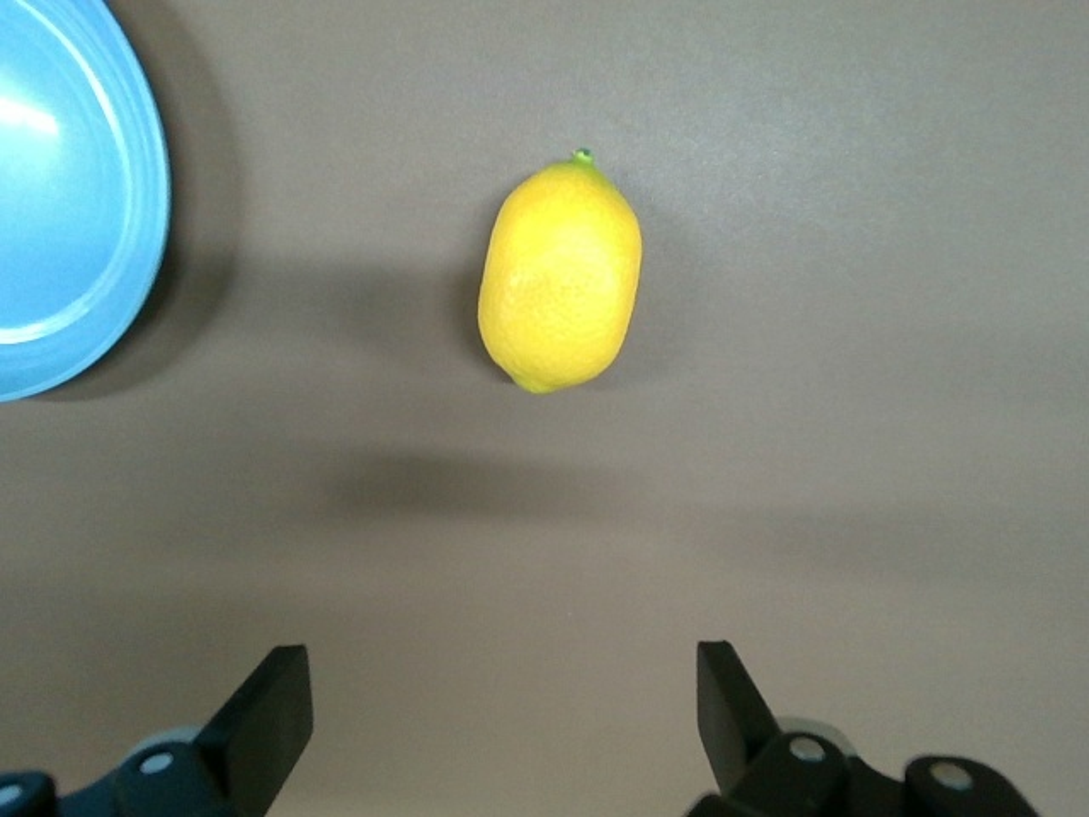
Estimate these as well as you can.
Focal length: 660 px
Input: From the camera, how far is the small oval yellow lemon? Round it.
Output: 0.23 metres.
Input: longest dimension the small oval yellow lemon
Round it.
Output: 0.09 metres.
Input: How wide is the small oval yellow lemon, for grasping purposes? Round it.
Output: 0.06 metres.
